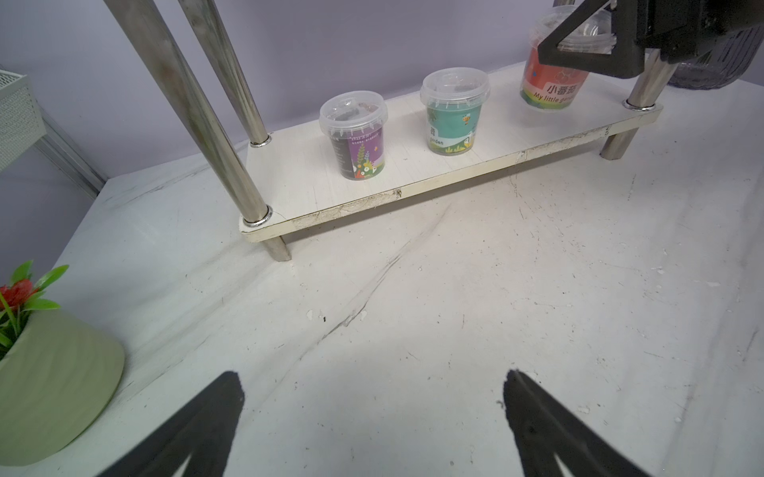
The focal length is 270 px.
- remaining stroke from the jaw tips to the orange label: 23.0 cm
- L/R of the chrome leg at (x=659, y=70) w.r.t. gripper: Right
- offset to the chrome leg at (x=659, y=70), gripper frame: Right by 30.4 cm; up by 10.6 cm; forward by 26.8 cm
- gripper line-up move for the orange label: Right by 16.9 cm; up by 9.3 cm
